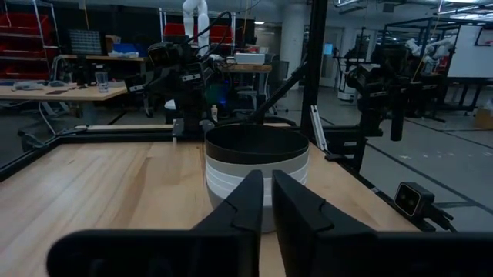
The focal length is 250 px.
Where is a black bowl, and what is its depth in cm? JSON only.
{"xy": [242, 143], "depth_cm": 43.9}
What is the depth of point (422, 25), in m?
4.577
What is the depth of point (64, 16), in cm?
364.9
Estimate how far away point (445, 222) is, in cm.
36.8
